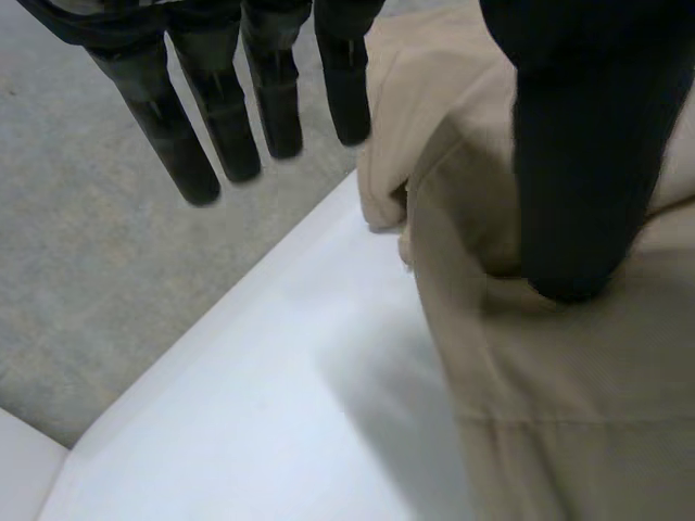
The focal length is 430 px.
> Tell me how far into the scene the spot at pixel [219, 310] sits, measured from the camera.
61.8 cm
> How far is the spot at pixel [25, 134] away from the spot at pixel [182, 268]?
25.9 cm
> camera to the spot at pixel [51, 234] distance pls
57.2 cm
